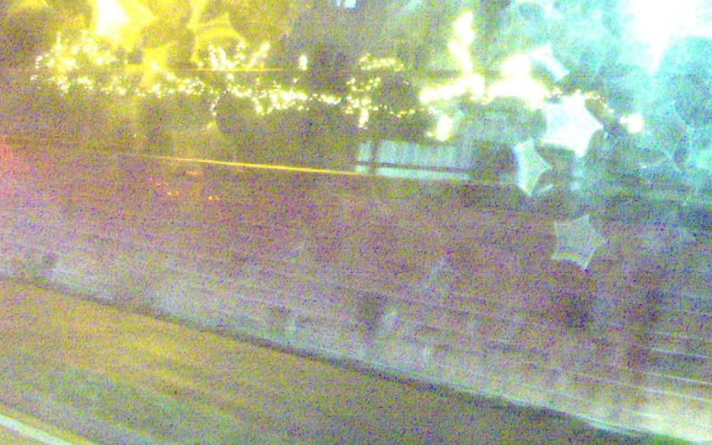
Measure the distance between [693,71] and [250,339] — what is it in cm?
495

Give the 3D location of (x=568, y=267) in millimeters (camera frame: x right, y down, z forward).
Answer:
(1738, 358, 6959)

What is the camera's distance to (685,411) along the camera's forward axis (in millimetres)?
6317

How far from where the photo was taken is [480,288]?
7.45 metres

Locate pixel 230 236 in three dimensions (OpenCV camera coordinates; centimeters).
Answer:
(-130, 14, 943)

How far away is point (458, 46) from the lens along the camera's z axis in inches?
917

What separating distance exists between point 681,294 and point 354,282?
315cm

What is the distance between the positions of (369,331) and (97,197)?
14.5ft

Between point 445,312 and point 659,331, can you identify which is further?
point 445,312

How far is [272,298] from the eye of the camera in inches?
353

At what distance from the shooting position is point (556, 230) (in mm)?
7075

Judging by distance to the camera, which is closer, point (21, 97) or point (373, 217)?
point (373, 217)

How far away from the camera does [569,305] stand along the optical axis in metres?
6.90

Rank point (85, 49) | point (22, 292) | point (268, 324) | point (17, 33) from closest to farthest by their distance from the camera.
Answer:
point (268, 324), point (22, 292), point (85, 49), point (17, 33)

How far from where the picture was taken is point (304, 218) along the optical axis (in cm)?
878

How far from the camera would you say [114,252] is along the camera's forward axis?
34.7 feet

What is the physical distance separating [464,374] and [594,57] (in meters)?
2.82

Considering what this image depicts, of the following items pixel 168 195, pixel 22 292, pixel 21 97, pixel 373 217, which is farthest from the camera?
pixel 21 97

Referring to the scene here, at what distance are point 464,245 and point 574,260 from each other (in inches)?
41.8

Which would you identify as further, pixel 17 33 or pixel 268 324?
pixel 17 33

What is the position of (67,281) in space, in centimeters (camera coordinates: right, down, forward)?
(-346, 69, 1112)

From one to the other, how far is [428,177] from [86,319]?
35.1 feet

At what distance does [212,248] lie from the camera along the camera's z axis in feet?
31.5
